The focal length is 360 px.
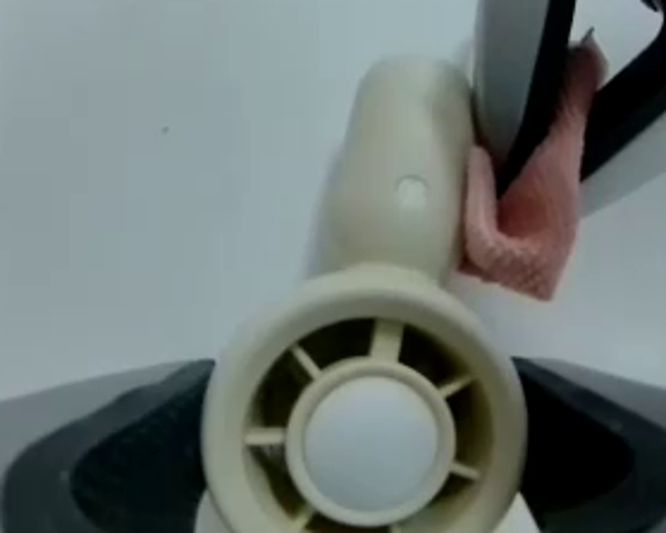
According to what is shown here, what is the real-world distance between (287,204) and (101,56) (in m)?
0.116

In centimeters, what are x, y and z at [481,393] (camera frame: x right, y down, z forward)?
(3.6, 3.2, 8.5)

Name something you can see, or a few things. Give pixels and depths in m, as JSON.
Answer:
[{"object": "pink cloth", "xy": [540, 211], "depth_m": 0.087}, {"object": "small cream handheld fan", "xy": [402, 168], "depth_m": 0.088}]

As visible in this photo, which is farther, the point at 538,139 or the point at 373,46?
the point at 373,46

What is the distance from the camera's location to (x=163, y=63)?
0.131 m

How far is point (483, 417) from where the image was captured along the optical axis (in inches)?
3.38

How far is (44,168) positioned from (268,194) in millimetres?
96

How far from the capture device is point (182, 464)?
82 millimetres

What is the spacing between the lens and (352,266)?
0.094m

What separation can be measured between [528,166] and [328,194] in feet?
0.220

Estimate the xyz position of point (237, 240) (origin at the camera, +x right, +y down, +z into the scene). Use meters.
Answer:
(-0.032, -0.008, 0.121)

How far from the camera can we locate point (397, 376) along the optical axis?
8.2 centimetres

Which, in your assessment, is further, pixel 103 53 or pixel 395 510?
pixel 103 53

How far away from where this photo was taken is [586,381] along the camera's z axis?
76 millimetres

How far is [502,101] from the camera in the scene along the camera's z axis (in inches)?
3.39

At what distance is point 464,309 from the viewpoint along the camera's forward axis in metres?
0.084

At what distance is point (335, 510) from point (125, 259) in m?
0.100
